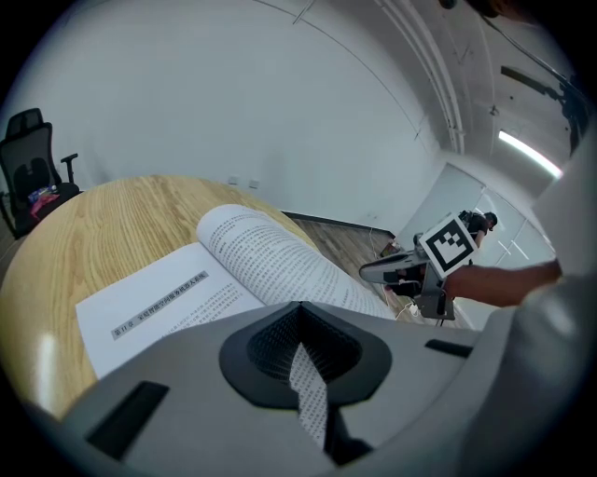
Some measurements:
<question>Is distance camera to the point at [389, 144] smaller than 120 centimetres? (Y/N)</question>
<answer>N</answer>
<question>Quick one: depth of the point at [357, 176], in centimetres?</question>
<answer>194.3 centimetres</answer>
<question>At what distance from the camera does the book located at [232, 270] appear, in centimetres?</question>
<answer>15.0 centimetres</answer>
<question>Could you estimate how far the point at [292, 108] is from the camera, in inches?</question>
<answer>42.7 inches</answer>
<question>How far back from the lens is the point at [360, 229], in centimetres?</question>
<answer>281.4 centimetres</answer>
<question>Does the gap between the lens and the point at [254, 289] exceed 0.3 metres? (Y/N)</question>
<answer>N</answer>
